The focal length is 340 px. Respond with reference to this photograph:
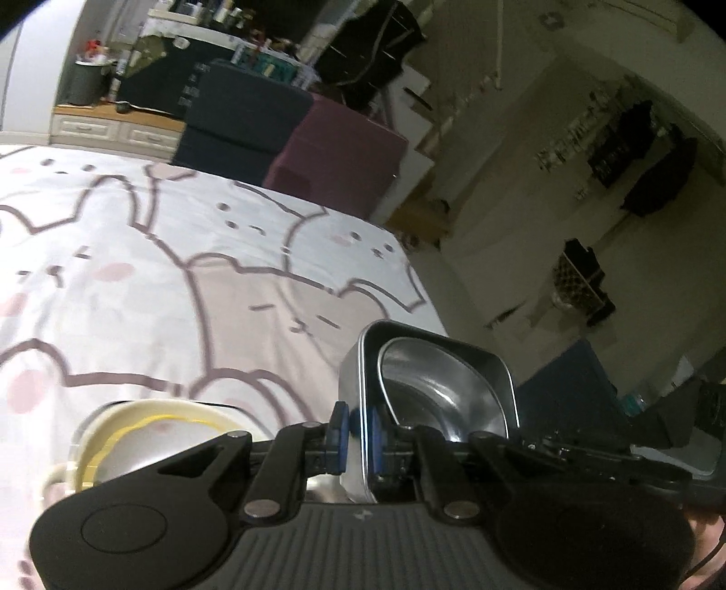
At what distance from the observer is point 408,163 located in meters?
2.26

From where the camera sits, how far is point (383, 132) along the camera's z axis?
1799 millimetres

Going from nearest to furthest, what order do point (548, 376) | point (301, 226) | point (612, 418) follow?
point (301, 226)
point (612, 418)
point (548, 376)

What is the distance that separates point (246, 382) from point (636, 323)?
2347mm

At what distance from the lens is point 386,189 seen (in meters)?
2.40

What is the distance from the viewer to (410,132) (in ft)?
6.65

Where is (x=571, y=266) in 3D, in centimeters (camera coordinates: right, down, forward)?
(114.0, -35.6, 157.1)

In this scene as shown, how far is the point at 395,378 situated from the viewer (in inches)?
8.03

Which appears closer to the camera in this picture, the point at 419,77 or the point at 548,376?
the point at 548,376

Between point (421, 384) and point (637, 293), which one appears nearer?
point (421, 384)

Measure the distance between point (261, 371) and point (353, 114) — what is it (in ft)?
5.82

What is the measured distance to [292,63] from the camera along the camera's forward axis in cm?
145.6

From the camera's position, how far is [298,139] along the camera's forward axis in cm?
161.6

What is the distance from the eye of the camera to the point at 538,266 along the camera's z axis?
232.2 centimetres

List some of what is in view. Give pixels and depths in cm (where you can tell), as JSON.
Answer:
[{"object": "bedsheet", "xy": [137, 296], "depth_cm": 32.4}, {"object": "cream bowl", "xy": [149, 436]}, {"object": "steel tray", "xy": [369, 363], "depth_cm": 17.9}]

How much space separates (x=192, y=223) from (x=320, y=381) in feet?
0.98

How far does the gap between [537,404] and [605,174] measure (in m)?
1.53

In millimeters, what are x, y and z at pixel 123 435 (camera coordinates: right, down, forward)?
(-178, 78, 200)
